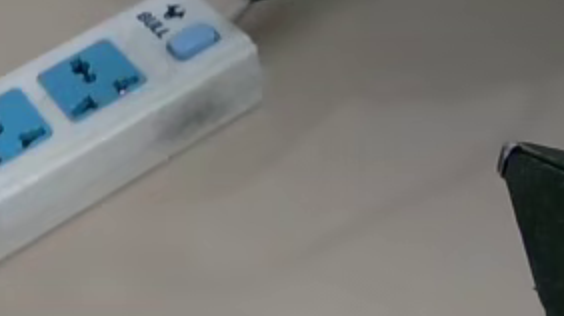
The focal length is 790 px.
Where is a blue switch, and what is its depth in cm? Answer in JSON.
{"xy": [199, 37], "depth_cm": 30.3}
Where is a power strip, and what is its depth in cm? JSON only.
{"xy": [141, 87], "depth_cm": 29.5}
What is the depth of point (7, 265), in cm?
28.1
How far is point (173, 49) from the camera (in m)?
0.303
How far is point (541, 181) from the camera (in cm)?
9.3
